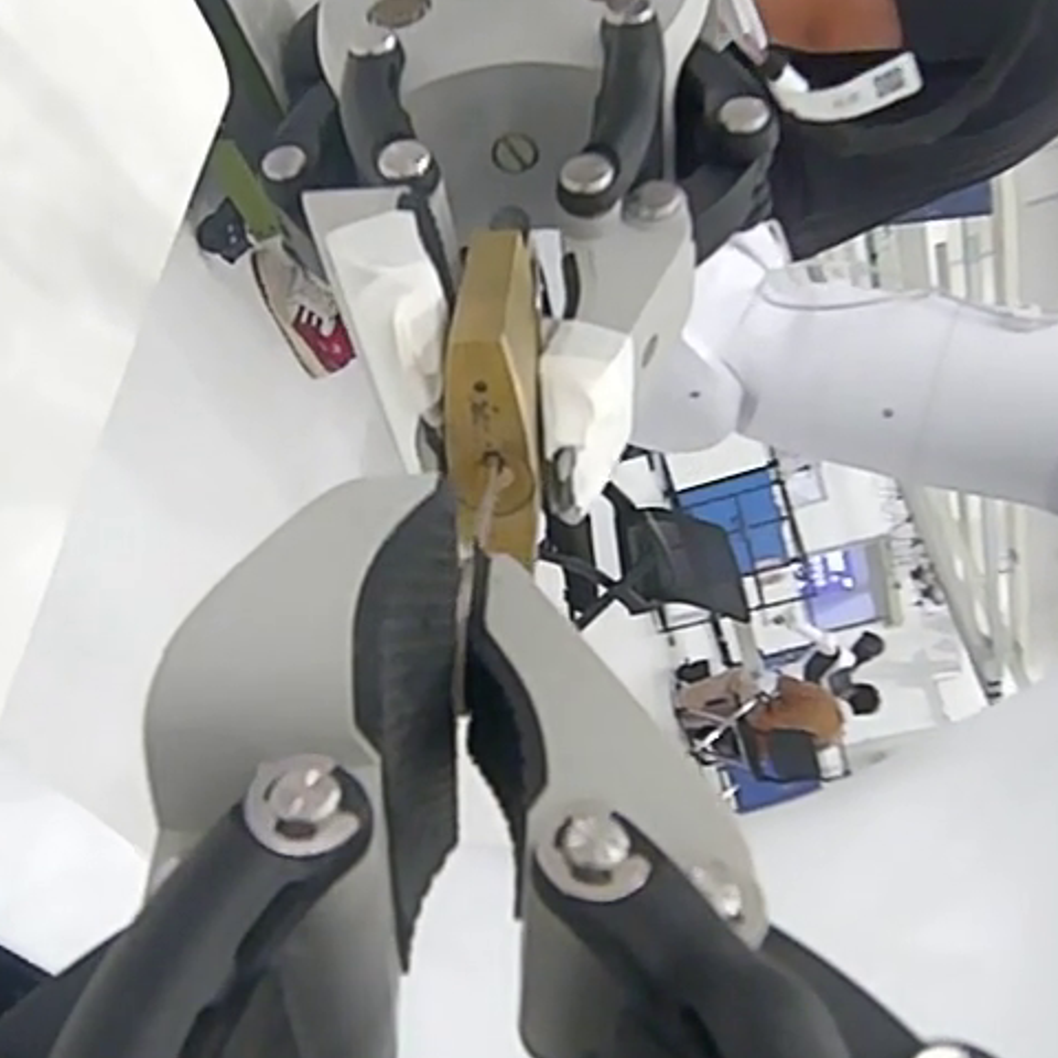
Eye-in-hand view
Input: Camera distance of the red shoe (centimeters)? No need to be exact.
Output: 236
